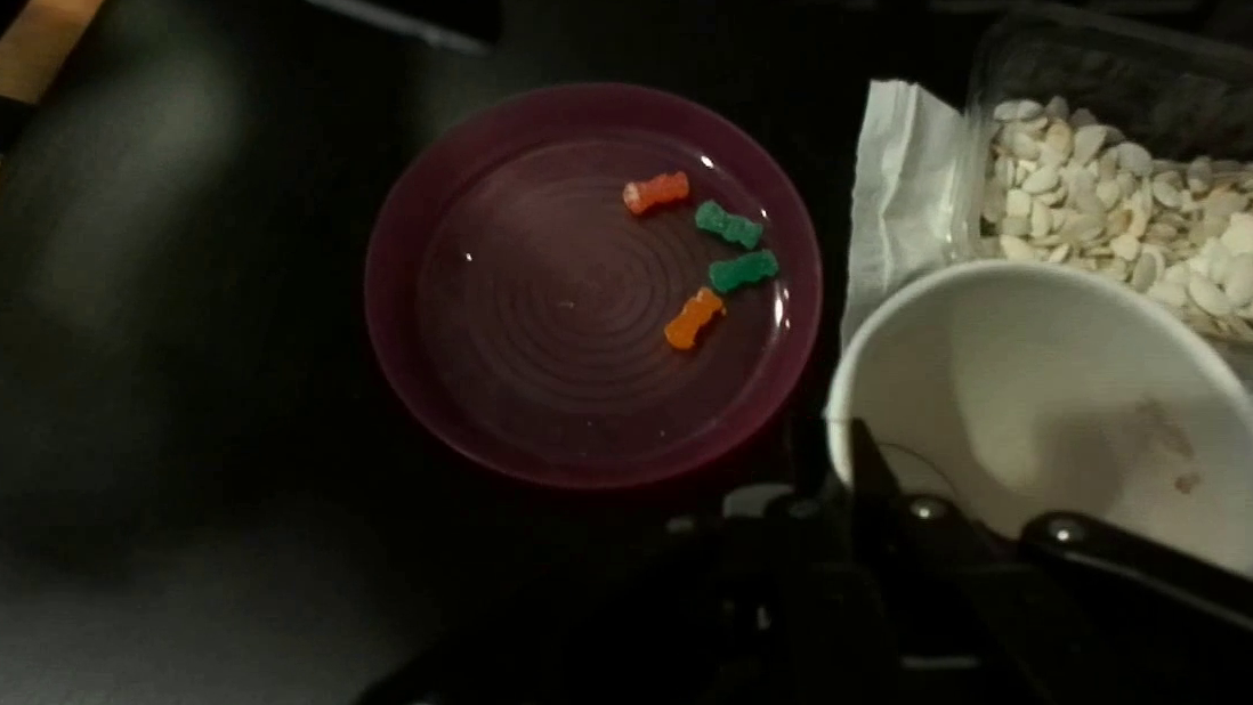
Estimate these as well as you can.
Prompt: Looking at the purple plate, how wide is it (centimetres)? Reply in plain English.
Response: The width of the purple plate is 18.5 cm.

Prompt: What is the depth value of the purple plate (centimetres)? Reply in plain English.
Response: The camera's distance to the purple plate comes out to 35.8 cm.

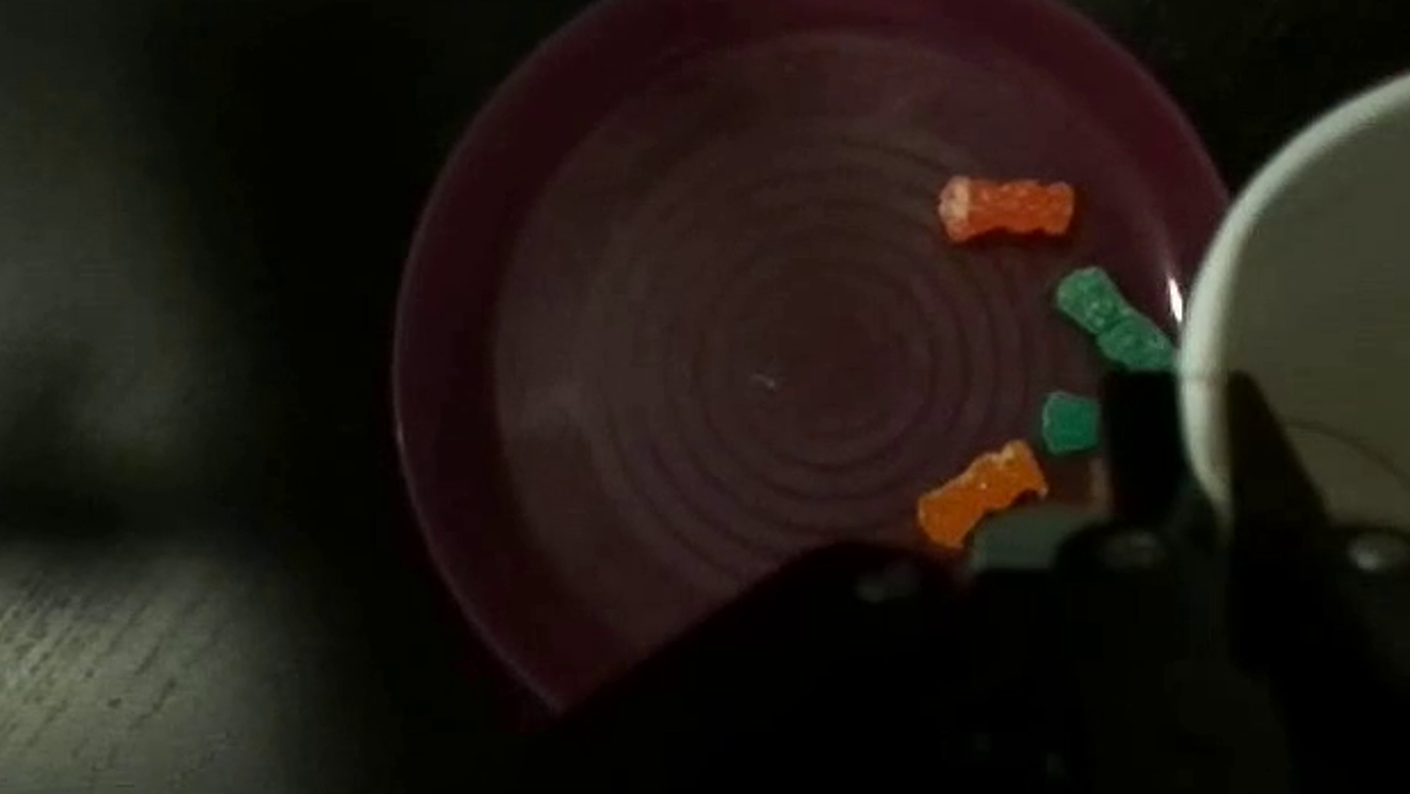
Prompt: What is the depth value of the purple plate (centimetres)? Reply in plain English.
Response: The camera's distance to the purple plate comes out to 37.3 cm.

